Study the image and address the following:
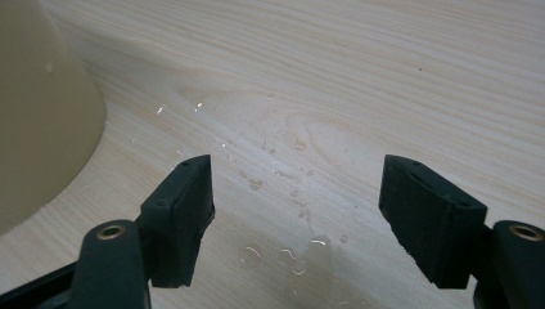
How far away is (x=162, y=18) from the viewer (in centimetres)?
23.7

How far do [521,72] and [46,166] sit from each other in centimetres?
29.4

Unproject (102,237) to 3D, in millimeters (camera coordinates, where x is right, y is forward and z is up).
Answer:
(-37, 60, -18)

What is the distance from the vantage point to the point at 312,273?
121mm

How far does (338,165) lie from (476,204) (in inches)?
3.38

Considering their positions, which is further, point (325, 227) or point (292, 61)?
point (292, 61)

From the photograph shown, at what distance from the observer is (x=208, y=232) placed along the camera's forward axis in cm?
13.2

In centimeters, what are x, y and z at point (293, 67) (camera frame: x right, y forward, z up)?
(1.5, 19.8, 6.1)

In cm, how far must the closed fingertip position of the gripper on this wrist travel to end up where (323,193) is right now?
3.7

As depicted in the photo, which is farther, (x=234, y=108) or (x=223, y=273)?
(x=234, y=108)

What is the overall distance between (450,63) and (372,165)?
113 mm

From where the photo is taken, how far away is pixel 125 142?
0.162 m

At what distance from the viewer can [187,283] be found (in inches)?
2.84

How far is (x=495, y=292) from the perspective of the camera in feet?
0.201

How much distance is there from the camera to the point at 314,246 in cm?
12.7

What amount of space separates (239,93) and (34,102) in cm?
10.5

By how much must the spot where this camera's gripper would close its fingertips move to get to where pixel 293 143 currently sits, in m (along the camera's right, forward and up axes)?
(0.004, 0.048, 0.013)

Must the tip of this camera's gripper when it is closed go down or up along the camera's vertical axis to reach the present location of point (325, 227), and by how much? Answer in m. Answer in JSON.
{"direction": "down", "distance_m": 0.028}

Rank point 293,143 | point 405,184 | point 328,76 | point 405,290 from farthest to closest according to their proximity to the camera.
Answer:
point 328,76
point 293,143
point 405,290
point 405,184

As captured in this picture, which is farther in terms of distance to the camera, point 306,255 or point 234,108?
point 234,108

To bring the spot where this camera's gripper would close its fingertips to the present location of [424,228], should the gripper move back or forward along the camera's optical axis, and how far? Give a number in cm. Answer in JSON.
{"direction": "back", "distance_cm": 3.6}

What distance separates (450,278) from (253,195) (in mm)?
90

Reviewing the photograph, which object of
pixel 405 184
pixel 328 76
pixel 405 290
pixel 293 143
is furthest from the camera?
pixel 328 76

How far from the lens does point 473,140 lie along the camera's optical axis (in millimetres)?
160

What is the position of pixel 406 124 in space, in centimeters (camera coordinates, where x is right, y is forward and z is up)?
(8.1, 16.7, 1.8)

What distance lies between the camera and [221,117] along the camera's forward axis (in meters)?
0.172

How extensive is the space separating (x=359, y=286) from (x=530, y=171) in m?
0.115
